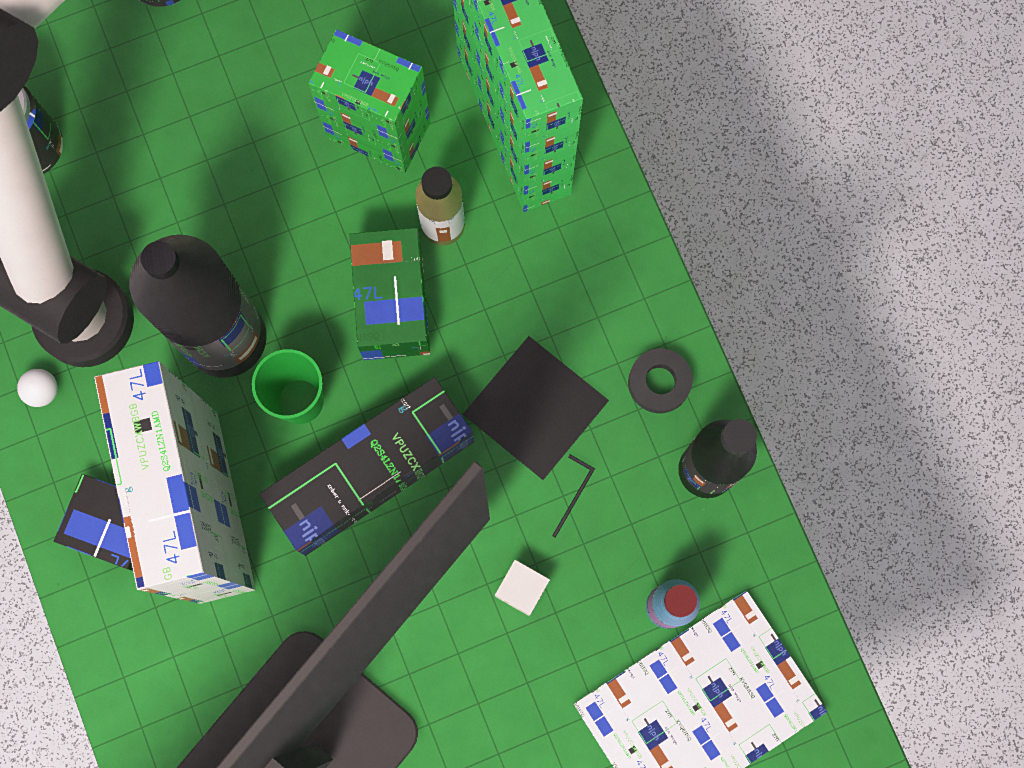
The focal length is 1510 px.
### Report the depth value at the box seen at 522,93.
approximately 1.36 metres

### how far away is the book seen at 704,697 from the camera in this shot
approximately 1.52 metres

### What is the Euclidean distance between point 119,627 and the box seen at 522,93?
approximately 0.68 metres

